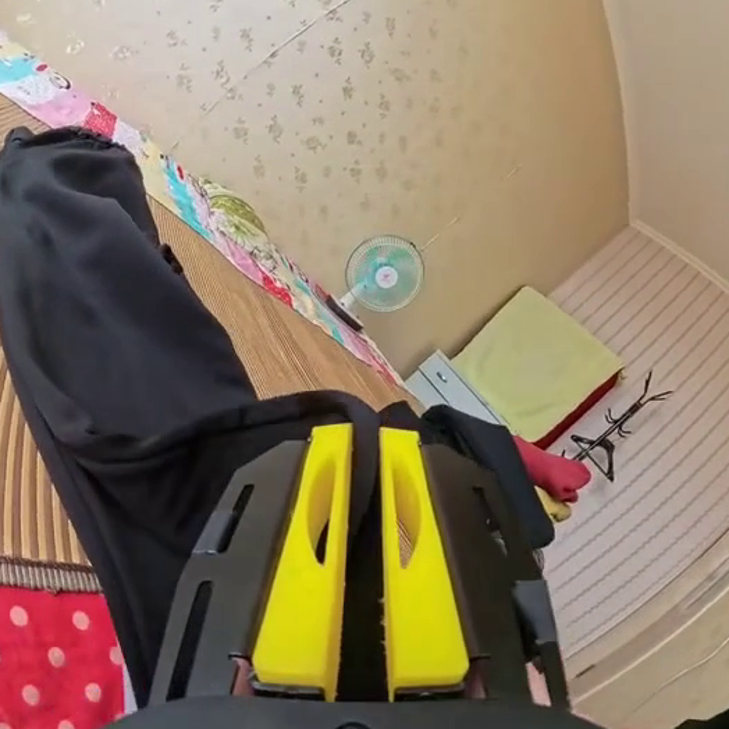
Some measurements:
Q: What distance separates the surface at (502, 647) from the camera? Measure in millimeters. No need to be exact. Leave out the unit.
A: 56
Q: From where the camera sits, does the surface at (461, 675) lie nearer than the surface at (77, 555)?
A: Yes
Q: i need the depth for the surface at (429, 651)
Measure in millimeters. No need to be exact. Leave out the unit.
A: 57
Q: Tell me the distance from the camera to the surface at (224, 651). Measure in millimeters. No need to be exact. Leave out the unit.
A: 55
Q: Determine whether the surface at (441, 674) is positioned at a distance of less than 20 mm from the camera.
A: No
